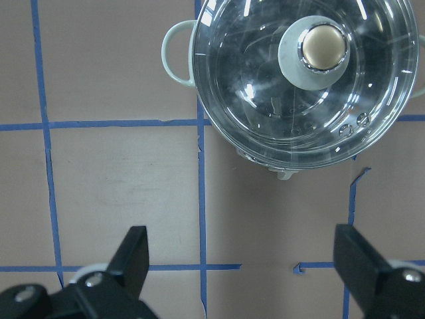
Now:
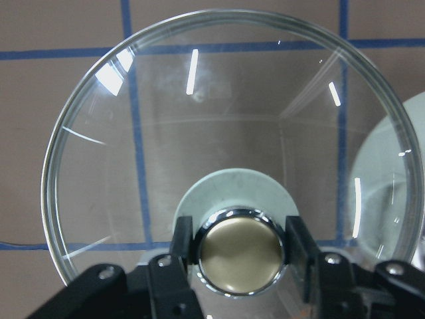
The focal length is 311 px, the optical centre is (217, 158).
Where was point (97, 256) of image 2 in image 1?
out of view
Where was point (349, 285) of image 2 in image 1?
on the gripper
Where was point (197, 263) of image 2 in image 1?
moved
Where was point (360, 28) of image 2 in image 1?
out of view
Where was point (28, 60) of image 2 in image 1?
out of view
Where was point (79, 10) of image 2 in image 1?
out of view
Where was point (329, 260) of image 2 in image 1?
on the gripper
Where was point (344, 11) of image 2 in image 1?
out of view
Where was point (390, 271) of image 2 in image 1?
on the gripper
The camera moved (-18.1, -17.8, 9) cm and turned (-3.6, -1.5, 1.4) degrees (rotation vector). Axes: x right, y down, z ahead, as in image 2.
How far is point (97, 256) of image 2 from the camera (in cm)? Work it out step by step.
Match in image 1: out of view, so can't triangulate
Depth by eye ≈ 37.1 cm
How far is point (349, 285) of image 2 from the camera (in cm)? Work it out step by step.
Match in image 1: it moves with the camera, so can't triangulate
Depth by eye ≈ 9.3 cm
